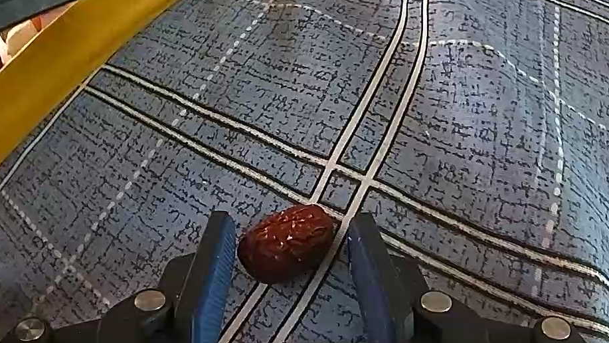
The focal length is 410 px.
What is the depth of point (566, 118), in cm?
13.5
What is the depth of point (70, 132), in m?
0.184
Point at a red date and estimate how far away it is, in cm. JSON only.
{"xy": [285, 242], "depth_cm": 12.2}
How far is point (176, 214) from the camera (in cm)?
14.9
